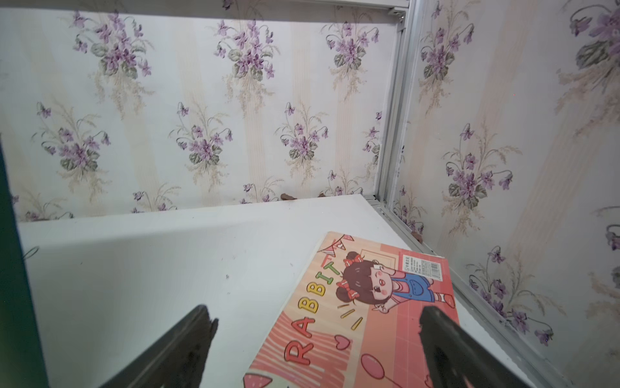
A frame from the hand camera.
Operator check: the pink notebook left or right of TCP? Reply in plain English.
Easy: right.
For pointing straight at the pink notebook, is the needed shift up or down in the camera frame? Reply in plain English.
Go down.
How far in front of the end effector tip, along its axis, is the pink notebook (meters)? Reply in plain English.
Looks like 0.078 meters.
